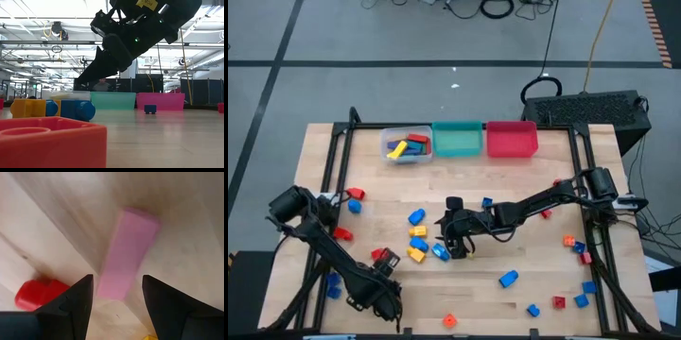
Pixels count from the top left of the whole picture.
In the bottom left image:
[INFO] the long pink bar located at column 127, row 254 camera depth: 113 mm.
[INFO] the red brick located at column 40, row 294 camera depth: 126 mm.
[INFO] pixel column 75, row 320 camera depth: 63 mm.
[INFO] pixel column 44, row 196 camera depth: 100 mm.
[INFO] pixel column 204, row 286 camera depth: 134 mm.
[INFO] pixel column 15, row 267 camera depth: 134 mm.
